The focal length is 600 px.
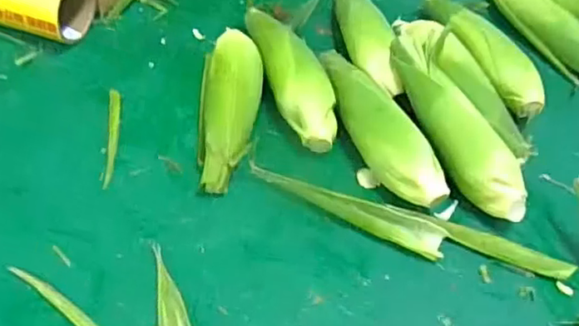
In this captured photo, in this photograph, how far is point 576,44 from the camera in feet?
2.685

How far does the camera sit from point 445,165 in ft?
2.216

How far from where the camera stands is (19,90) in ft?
2.444

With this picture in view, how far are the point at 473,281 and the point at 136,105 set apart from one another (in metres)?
0.431

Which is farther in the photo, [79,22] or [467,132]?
[79,22]

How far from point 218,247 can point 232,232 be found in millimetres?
23

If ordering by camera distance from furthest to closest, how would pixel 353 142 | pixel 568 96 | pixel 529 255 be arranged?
pixel 568 96, pixel 353 142, pixel 529 255

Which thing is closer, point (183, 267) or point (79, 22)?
point (183, 267)

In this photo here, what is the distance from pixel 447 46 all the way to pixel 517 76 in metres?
0.091

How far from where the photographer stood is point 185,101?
0.735 meters

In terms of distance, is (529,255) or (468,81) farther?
(468,81)

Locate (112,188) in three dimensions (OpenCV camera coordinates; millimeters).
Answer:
(-190, 27, 649)

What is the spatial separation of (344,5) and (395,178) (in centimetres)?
30.4

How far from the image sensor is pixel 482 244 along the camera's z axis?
62.1cm

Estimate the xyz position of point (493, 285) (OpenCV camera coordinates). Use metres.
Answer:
(0.203, 0.122, 0.601)

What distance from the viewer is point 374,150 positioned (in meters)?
0.653

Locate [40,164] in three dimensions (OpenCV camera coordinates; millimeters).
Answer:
(-275, 1, 668)

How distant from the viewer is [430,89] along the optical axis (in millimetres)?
679

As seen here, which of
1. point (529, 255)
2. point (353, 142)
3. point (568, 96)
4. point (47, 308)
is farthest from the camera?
point (568, 96)

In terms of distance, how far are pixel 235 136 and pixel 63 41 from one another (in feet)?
0.982

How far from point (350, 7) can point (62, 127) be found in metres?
0.397

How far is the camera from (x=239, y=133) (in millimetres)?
664

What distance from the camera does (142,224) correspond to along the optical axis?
2.027 ft
